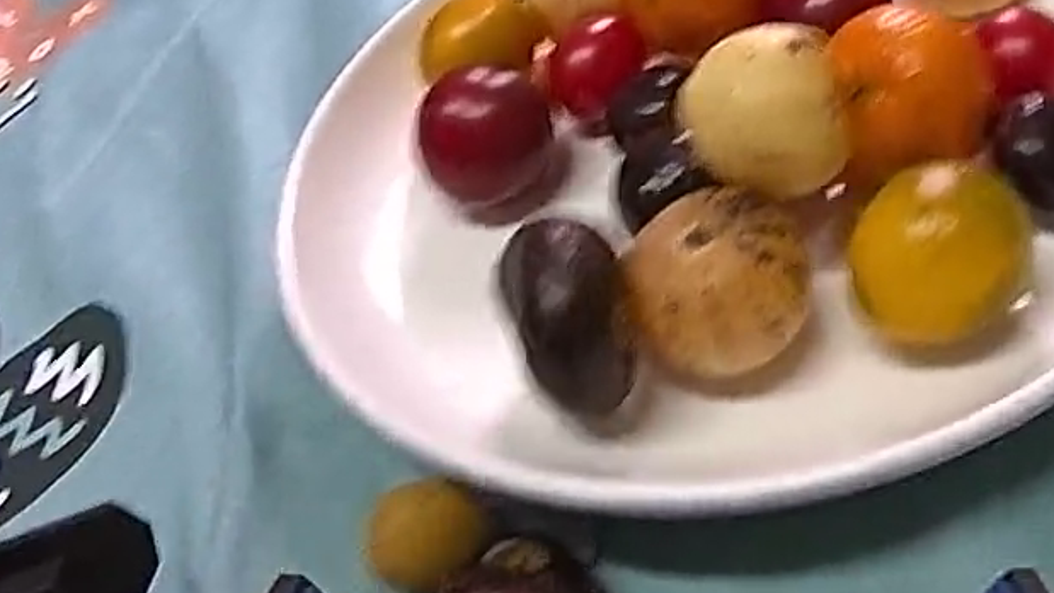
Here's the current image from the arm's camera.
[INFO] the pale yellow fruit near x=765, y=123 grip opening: 3 cm
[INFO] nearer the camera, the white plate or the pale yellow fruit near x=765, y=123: the pale yellow fruit
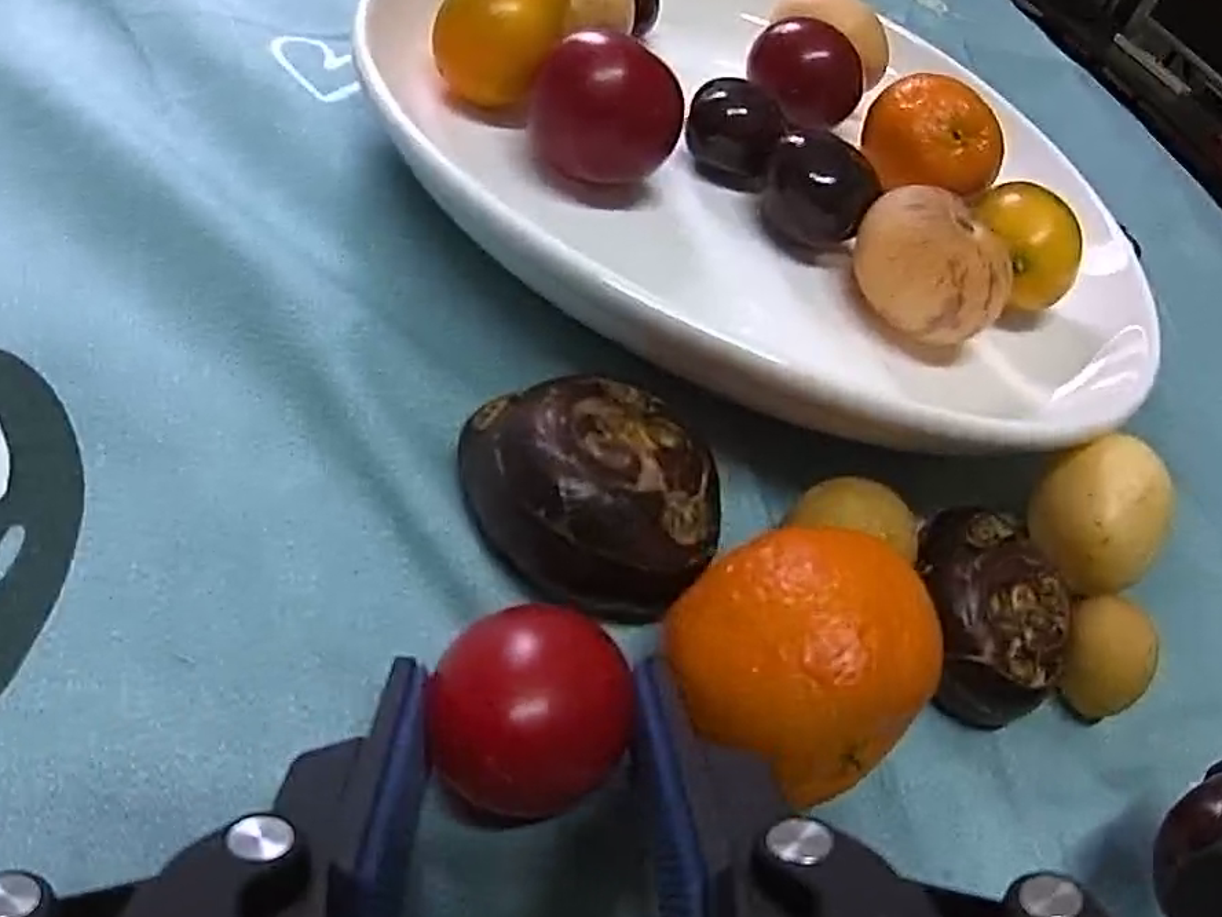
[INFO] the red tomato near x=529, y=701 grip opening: 3 cm
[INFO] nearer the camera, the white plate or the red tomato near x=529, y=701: the red tomato
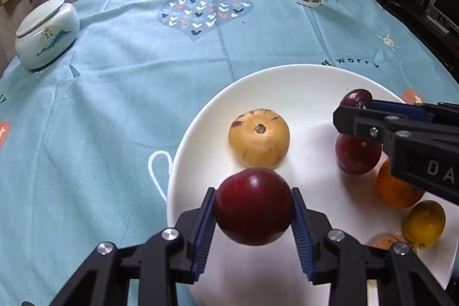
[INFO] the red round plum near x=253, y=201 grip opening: 4 cm
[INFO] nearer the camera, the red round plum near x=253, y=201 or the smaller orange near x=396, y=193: the red round plum
